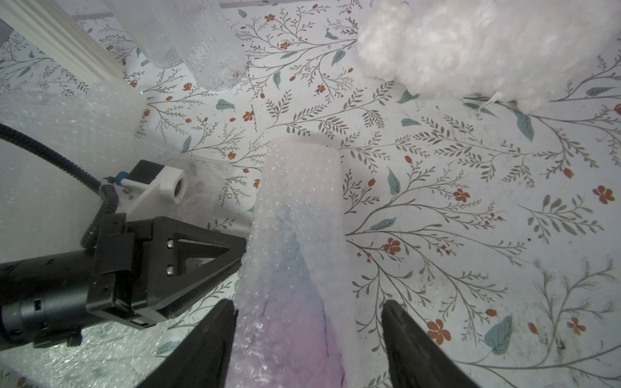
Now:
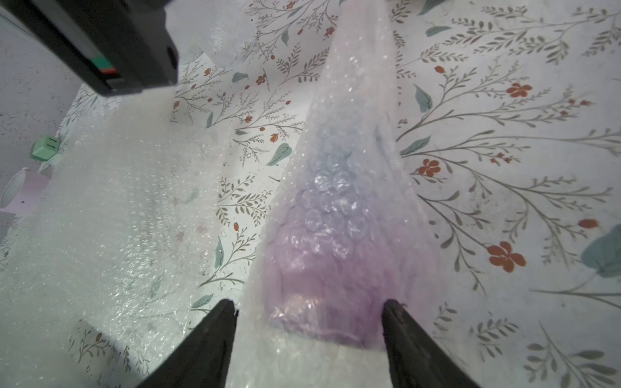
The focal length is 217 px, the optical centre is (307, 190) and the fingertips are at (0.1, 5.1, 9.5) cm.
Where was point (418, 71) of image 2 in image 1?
[392, 155]
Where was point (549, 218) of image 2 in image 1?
[469, 305]
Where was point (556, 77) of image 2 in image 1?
[485, 192]
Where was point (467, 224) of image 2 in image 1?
[415, 301]
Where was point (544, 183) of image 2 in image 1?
[469, 276]
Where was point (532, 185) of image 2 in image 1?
[461, 276]
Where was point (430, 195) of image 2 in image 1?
[391, 271]
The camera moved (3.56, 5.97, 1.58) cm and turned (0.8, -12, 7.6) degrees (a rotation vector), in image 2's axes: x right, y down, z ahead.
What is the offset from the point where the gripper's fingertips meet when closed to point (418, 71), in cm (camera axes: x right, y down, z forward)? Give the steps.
Match in image 1: (392, 155)
Lens distortion: small, but non-square pixels can throw off triangulation
Depth by eye ≈ 21.8 cm
Right of the camera ≈ 11.1 cm
Down from the camera ≈ -11.1 cm
From the fingertips = (right, down, depth) − fingertips = (11.1, -11.1, 21.8) − (0.1, 5.1, 9.5) = (11.0, -16.2, 12.3) cm
Between the fingers? no
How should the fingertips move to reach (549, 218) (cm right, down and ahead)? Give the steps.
Match in image 1: (469, 305)
Lens distortion: small, but non-square pixels can throw off triangulation
Depth by eye ≈ 14.5 cm
Right of the camera = (x − centre x) × depth ÷ focal length = (549 − 307) × 14.5 ÷ 217 = 16.2 cm
Down from the camera = (y − centre y) × depth ÷ focal length = (218 − 190) × 14.5 ÷ 217 = 1.9 cm
From the fingertips = (right, down, depth) − fingertips = (16.2, 1.9, 14.5) − (0.1, 5.1, 9.5) = (16.1, -3.2, 5.0) cm
Between the fingers? no
